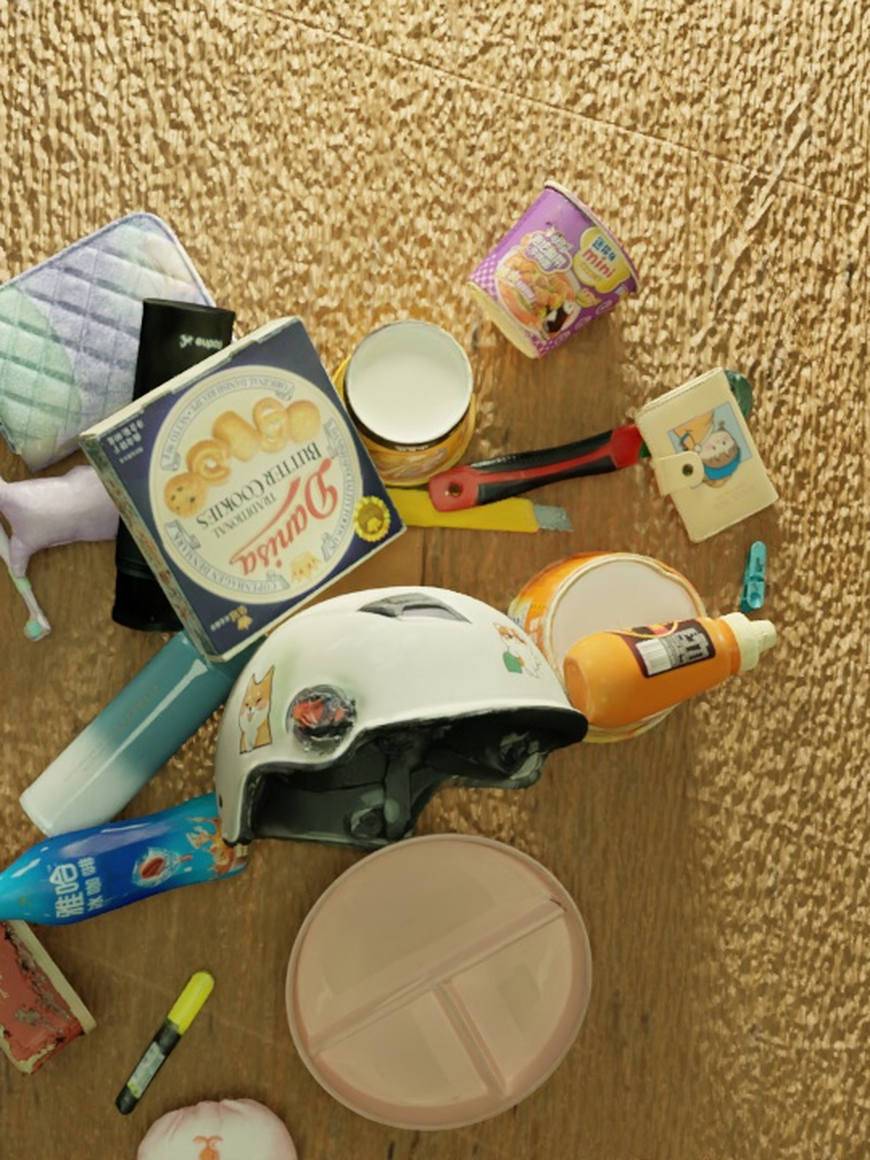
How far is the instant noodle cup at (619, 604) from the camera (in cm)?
110.4
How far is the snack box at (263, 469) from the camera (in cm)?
104.9
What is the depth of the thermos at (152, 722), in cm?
110.5
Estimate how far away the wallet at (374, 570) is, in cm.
114.5
